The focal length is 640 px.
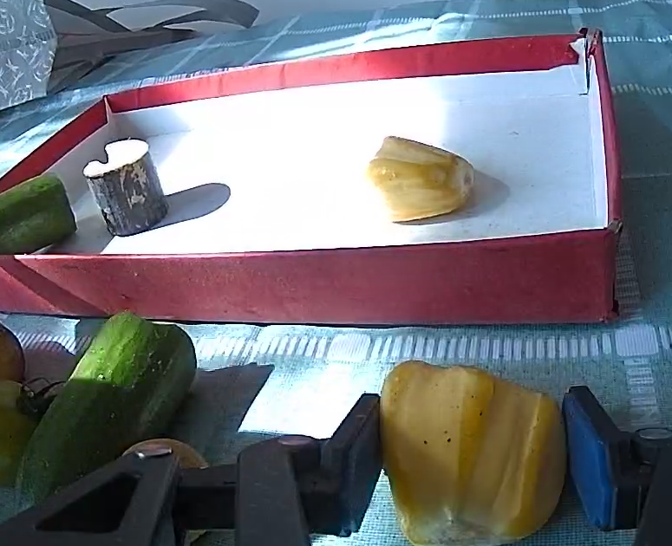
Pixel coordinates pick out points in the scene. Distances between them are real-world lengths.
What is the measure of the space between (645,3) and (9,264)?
0.500 metres

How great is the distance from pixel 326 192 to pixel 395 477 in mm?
186

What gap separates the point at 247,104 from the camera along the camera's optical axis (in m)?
0.381

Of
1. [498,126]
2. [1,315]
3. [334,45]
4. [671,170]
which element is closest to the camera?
[671,170]

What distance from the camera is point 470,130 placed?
310mm

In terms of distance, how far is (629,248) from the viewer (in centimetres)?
21.6

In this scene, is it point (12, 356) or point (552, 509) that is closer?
point (552, 509)

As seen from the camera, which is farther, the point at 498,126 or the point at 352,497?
the point at 498,126

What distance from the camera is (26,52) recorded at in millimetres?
582

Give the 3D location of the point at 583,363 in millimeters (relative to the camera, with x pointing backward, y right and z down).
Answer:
(-178, 72, 27)

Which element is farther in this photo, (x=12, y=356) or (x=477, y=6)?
(x=477, y=6)

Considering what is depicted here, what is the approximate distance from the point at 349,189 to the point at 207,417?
0.133m

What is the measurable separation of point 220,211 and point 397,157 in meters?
0.095

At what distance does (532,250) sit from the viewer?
0.174 meters

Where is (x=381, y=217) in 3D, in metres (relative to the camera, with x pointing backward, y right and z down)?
(-0.266, 0.019, -0.023)

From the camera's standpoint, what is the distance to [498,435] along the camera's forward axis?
0.124 m

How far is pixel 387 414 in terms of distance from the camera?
13.2 centimetres

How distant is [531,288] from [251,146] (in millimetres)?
210

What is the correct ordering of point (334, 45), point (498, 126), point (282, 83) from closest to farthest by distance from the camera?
point (498, 126) → point (282, 83) → point (334, 45)

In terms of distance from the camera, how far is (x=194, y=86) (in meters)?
0.395

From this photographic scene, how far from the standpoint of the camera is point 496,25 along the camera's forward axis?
488 mm

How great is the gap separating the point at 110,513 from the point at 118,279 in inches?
6.16

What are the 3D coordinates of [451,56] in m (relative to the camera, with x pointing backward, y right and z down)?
(-0.338, 0.060, -0.119)
